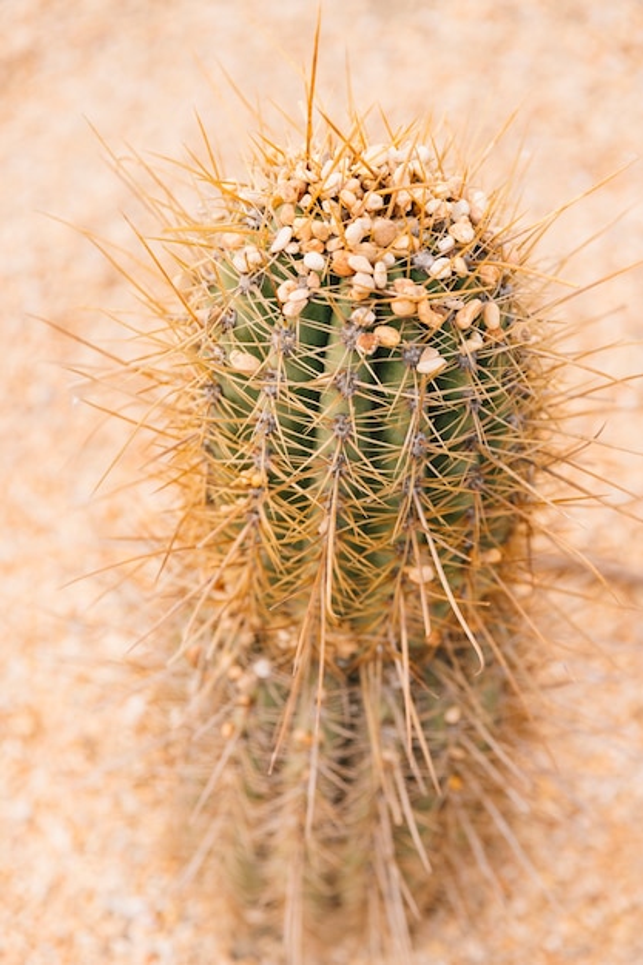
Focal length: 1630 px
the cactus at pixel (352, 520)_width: 10.9 cm.
